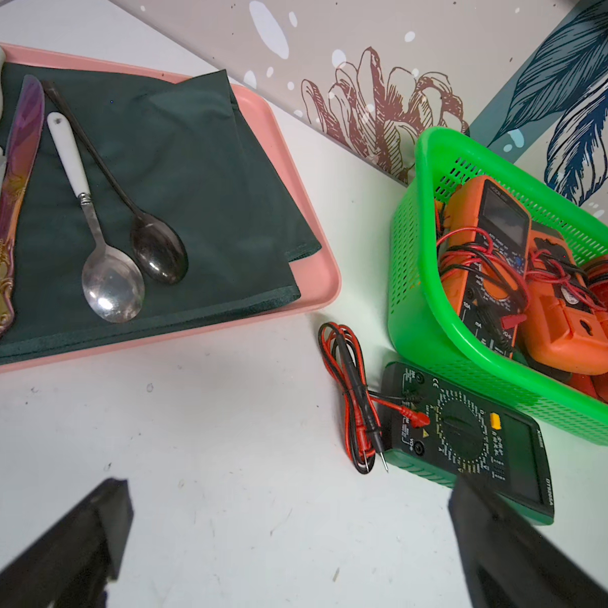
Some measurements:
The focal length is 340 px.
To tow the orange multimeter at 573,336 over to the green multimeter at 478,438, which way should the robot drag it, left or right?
left

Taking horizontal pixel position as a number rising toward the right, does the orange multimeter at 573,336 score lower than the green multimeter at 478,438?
no

